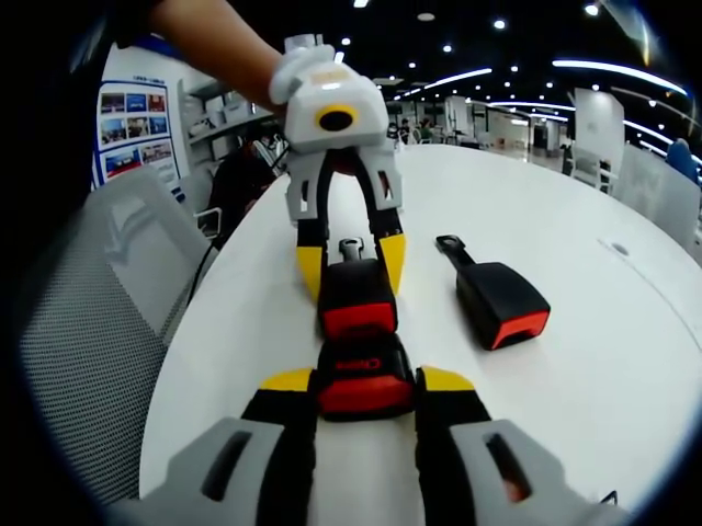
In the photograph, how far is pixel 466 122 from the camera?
4.844 meters

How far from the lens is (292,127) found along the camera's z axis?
0.133 m

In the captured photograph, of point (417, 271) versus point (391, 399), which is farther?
point (417, 271)

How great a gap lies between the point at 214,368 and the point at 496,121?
7076mm

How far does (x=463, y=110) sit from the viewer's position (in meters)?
4.744

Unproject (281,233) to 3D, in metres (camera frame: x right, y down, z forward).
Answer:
(-0.115, -0.052, 0.326)

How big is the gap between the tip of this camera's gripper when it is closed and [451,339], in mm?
62

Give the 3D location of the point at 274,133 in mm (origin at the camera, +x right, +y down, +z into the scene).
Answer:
(-438, -706, 995)

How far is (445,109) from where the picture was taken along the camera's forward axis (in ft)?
15.906

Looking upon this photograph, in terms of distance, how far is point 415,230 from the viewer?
0.930 ft

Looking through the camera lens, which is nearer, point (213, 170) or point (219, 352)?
point (219, 352)

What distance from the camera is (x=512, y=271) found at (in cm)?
15.1

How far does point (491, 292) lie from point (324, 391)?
0.388ft

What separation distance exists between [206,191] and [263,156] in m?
1.577

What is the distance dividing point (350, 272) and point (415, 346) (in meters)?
0.071

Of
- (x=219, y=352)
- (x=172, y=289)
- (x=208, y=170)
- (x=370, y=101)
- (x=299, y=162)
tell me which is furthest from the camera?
(x=208, y=170)

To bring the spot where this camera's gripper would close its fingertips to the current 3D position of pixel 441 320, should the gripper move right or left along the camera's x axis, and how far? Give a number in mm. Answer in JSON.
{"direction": "right", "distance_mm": 56}

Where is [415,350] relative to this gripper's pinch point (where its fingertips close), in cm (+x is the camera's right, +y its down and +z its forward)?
(3.2, -0.9, 1.5)

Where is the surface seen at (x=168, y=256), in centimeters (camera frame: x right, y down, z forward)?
(-27.2, -1.7, 24.7)

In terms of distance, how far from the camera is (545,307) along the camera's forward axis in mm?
112

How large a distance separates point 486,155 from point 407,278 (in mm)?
1137

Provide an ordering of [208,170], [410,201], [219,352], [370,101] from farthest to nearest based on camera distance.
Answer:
[208,170] > [410,201] > [219,352] > [370,101]

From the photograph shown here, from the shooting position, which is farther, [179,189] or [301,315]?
[179,189]

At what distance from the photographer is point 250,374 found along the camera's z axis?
13.4 cm

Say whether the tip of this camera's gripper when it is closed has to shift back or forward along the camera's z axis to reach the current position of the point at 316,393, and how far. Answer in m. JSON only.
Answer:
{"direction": "back", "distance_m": 0.029}

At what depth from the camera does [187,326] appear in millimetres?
177

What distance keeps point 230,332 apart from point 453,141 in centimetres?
615.7
